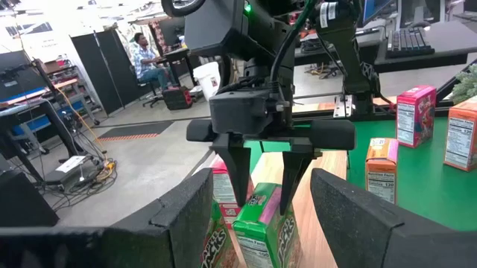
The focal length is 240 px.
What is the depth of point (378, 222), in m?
0.062
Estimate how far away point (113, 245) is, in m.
0.038
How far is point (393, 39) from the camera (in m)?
1.108
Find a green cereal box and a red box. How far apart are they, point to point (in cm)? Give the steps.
Green cereal box: at (265, 230), depth ≈ 23.8 cm
Red box: at (416, 100), depth ≈ 49.9 cm
Gap across the image ≈ 38.0 cm
Depth gap = 49.9 - 23.8 = 26.1 cm
Total distance = √(gap across the image² + depth gap²) = √(38.0² + 26.1²) = 46.1 cm
